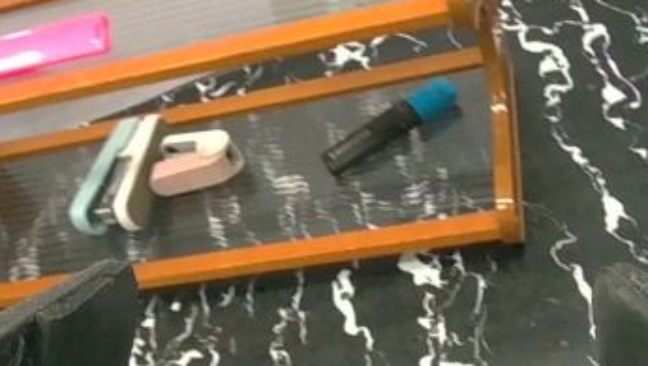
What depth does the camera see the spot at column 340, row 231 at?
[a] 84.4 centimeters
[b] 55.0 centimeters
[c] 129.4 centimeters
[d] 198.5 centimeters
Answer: b
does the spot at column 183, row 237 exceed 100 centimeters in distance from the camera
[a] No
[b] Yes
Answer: a
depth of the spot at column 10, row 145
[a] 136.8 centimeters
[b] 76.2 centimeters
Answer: b
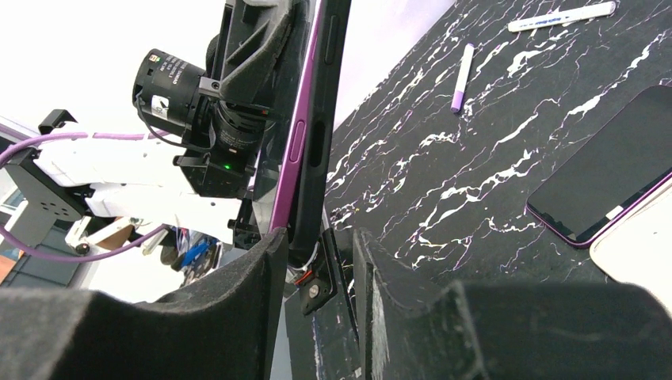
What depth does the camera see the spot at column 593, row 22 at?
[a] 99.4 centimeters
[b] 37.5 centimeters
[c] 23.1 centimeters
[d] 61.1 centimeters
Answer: b
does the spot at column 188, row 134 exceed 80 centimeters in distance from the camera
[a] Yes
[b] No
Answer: b
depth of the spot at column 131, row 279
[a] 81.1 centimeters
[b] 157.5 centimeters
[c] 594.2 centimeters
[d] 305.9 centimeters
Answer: b
